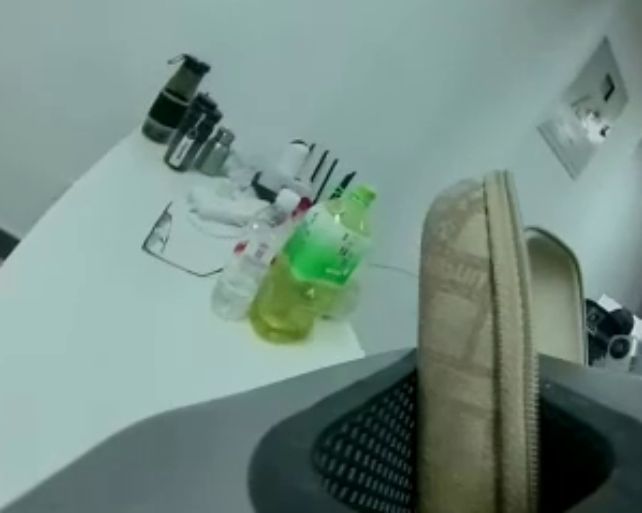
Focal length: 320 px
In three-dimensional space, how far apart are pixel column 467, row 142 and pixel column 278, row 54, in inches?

That's roughly 32.6 in.

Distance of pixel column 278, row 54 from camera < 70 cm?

No

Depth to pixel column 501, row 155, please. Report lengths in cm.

Somewhere near 112.4 cm.

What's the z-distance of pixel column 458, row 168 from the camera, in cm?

Pixel column 458, row 168 sits about 127.5 cm away.

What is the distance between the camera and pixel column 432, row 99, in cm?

About 110.1 cm.

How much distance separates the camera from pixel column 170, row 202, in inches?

It's 29.2 in away.

